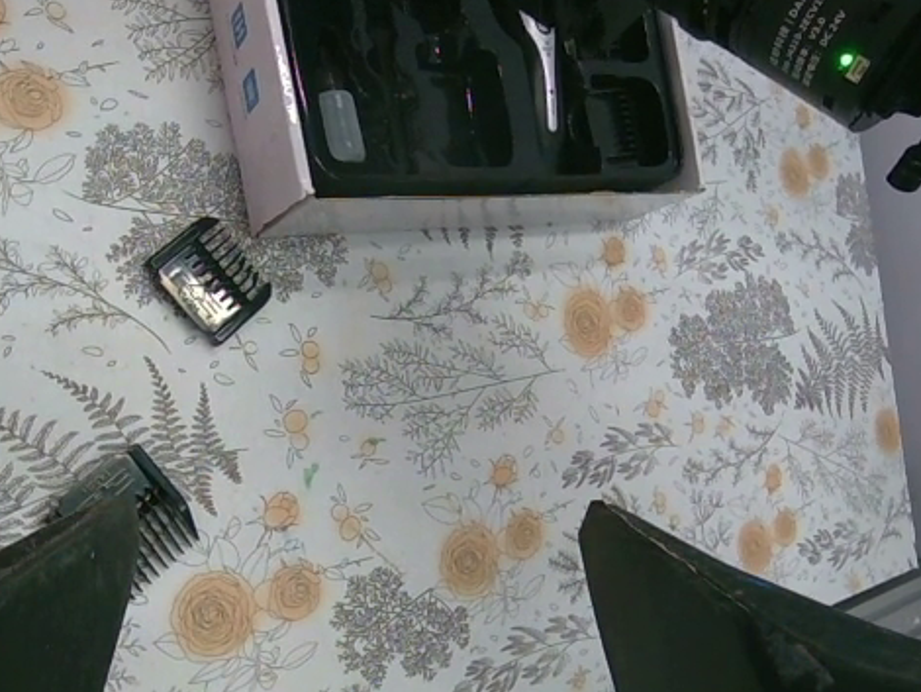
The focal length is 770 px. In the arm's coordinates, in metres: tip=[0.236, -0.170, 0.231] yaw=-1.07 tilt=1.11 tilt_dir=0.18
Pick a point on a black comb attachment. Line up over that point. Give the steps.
Black comb attachment: at (206, 275)
Spot straight below the gripper: (99, 521)
Offset right in the image ≈ 0.037 m
Offset up in the image ≈ 0.112 m
Image right, in the arm's axes = (cos(yaw), sin(yaw)) = (cos(-1.07), sin(-1.07)) = (0.480, -0.877)
Image up, in the arm's axes = (-sin(yaw), cos(yaw)) = (0.877, 0.480)
Move = offset right * image right + offset up * image up = 0.037 * (0.480, -0.877) + 0.112 * (0.877, 0.480) = (0.116, 0.021) m
New position = tip + move = (0.236, -0.170) + (0.116, 0.021) = (0.352, -0.149) m
Distance to move = sqrt(0.116^2 + 0.021^2) = 0.118 m
Lined up to begin with (within 0.02 m)? 0.118 >= 0.02, so no
